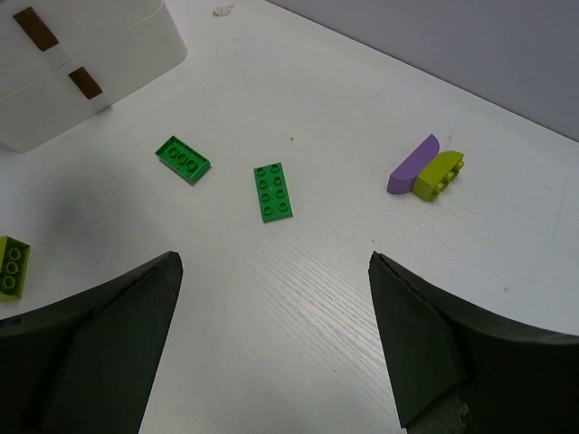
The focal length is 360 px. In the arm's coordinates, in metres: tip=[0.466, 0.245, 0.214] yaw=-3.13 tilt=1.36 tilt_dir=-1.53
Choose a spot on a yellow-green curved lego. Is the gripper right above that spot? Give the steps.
Yellow-green curved lego: pixel (443, 169)
Going straight down, the gripper lands at: (312, 336)
Offset right in the picture ≈ 0.131 m
Offset up in the picture ≈ 0.143 m
Picture right, in the arm's axes = (cos(yaw), sin(yaw)) = (cos(-3.13), sin(-3.13)) = (-1.000, -0.012)
Picture up, in the arm's axes = (-sin(yaw), cos(yaw)) = (0.012, -1.000)
Move = offset right · picture right + offset up · picture up = 0.131 · (-1.000, -0.012) + 0.143 · (0.012, -1.000) = (-0.129, -0.145) m
Goal = tip + move = (0.466, 0.245) + (-0.129, -0.145) = (0.337, 0.100) m
Distance to move = √((-0.129)² + (-0.145)²) = 0.194 m
Lined up (within 0.02 m)? 0.194 ≥ 0.02, so no
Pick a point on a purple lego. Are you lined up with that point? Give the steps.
Purple lego: pixel (403, 178)
Going straight down, the gripper lands at: (312, 336)
Offset right in the picture ≈ 0.093 m
Offset up in the picture ≈ 0.137 m
Picture right, in the arm's axes = (cos(yaw), sin(yaw)) = (cos(-3.13), sin(-3.13)) = (-1.000, -0.012)
Picture up, in the arm's axes = (-sin(yaw), cos(yaw)) = (0.012, -1.000)
Move = offset right · picture right + offset up · picture up = 0.093 · (-1.000, -0.012) + 0.137 · (0.012, -1.000) = (-0.091, -0.138) m
Goal = tip + move = (0.466, 0.245) + (-0.091, -0.138) = (0.375, 0.107) m
Distance to move = √((-0.091)² + (-0.138)²) = 0.165 m
Lined up (within 0.02 m)? 0.165 ≥ 0.02, so no
